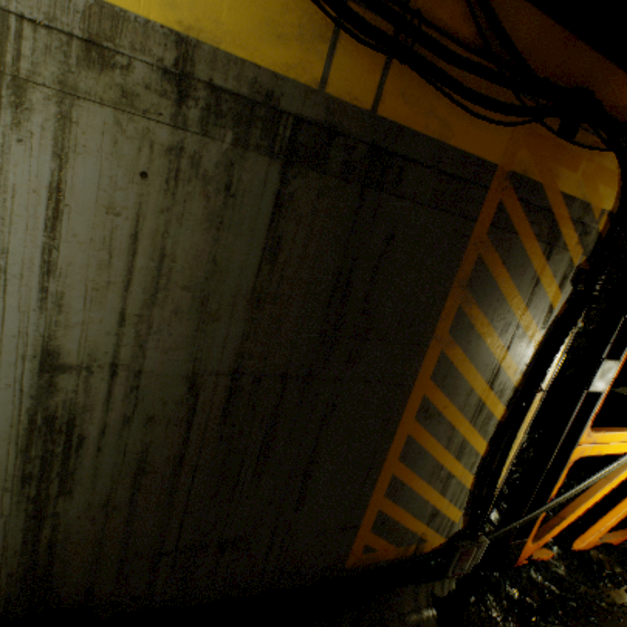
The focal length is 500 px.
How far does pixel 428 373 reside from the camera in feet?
15.7

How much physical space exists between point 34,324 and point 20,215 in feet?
2.13

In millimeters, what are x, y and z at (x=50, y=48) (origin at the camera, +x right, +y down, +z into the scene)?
(-1323, -1323, 2635)

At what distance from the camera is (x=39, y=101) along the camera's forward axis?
2.69m

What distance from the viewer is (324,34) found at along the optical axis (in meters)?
3.21

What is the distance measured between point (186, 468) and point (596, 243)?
184 inches

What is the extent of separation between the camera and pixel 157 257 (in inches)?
127

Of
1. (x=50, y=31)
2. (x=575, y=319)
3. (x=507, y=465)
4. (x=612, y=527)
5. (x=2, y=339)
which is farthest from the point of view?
(x=612, y=527)

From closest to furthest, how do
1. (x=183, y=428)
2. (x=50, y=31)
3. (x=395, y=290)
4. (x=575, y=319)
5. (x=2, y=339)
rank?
(x=50, y=31)
(x=2, y=339)
(x=183, y=428)
(x=395, y=290)
(x=575, y=319)

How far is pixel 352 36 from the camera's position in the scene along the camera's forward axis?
10.7ft

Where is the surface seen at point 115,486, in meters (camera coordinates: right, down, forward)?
(-1.49, 1.32, 3.70)

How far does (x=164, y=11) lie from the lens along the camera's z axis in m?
2.80

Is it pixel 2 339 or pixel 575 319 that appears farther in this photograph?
pixel 575 319

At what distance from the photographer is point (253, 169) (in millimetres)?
3311

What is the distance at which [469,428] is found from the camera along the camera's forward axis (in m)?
5.44

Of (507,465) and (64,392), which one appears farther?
(507,465)

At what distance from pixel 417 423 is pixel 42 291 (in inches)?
140

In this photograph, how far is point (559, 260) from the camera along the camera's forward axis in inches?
199

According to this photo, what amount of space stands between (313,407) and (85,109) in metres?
2.73

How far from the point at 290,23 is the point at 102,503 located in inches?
139

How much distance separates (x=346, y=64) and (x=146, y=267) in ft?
6.05

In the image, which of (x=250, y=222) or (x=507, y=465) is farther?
(x=507, y=465)

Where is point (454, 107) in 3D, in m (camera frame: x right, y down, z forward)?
(1.07, -1.54, 3.83)
